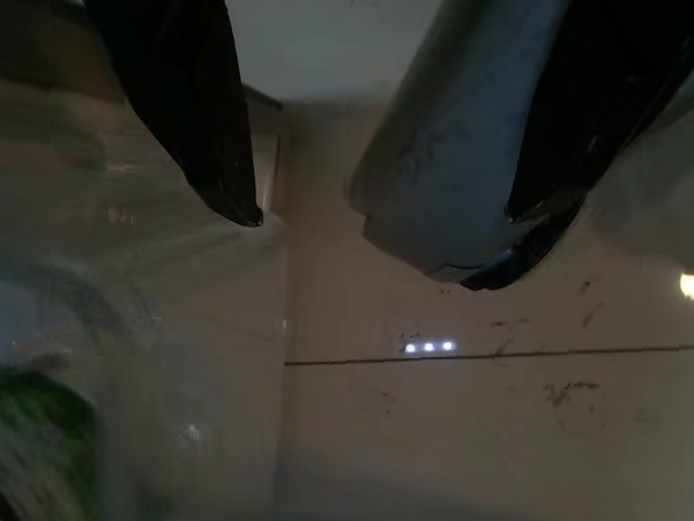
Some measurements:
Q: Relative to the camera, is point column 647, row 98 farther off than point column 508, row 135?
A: nope
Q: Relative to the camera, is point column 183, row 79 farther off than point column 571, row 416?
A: nope
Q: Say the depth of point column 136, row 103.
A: 7.2 centimeters
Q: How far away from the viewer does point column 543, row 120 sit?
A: 8.9 centimeters
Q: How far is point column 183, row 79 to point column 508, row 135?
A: 6.9 centimeters
